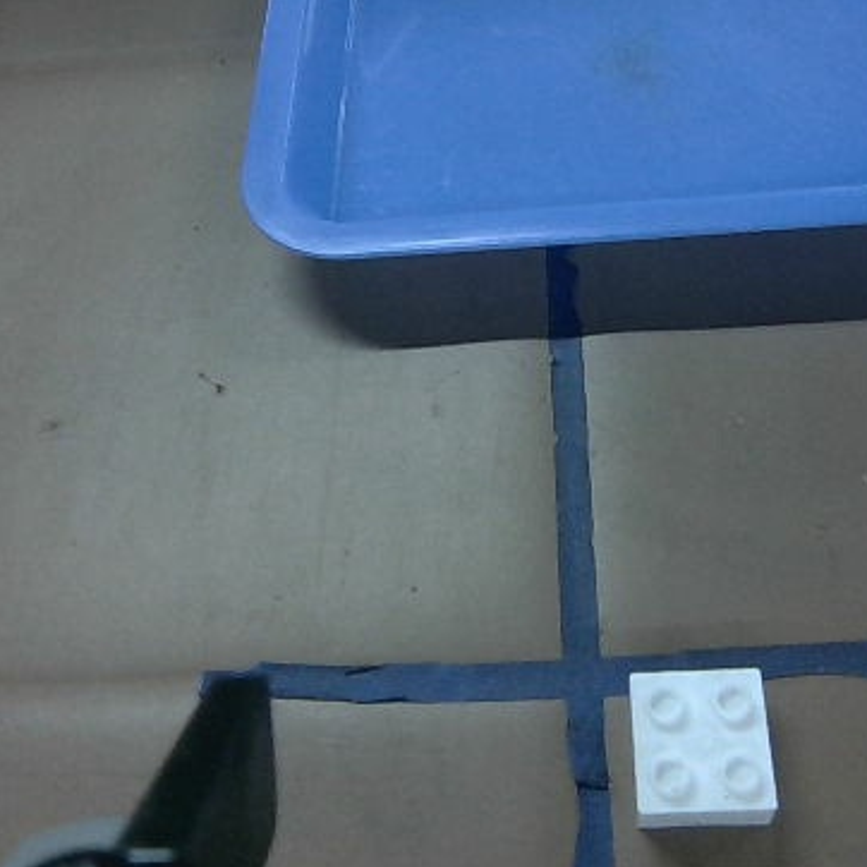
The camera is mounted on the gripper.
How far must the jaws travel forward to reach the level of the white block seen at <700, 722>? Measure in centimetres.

Approximately 9.9 centimetres

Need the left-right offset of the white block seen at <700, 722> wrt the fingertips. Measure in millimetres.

Right by 30 millimetres

